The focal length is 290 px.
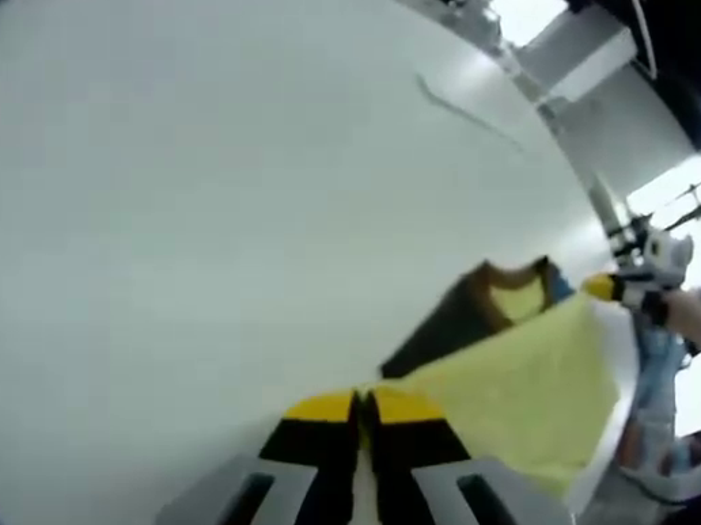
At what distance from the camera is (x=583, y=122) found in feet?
9.676

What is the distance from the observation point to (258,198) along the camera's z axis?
137 millimetres

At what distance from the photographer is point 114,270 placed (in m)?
0.090

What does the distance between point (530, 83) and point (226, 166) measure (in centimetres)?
386.5

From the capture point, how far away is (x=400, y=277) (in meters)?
0.160

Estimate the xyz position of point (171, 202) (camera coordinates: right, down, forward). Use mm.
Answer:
(-83, -28, 114)

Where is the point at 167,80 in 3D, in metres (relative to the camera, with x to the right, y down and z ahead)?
(-0.122, -0.120, 0.134)

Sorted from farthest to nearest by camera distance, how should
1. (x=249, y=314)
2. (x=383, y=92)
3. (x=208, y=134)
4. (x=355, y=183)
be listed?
(x=383, y=92), (x=355, y=183), (x=208, y=134), (x=249, y=314)

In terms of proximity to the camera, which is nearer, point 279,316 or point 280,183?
point 279,316

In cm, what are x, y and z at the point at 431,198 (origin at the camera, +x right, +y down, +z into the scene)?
(5.9, -4.7, 20.4)

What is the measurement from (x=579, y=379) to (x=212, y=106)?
1.297 ft

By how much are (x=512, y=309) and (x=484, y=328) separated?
4.6 cm

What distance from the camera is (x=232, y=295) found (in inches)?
4.47

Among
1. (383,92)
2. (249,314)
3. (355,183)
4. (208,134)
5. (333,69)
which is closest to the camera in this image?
(249,314)

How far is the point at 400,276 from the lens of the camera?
0.161 meters

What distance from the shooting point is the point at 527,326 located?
0.188m

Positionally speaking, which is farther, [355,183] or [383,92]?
[383,92]

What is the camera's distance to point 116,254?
0.093 m

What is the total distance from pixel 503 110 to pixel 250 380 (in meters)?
0.600

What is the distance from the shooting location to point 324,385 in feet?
0.382

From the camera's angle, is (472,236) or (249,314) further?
(472,236)

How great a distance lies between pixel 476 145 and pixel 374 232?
0.717 feet

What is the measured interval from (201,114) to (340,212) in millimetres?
104
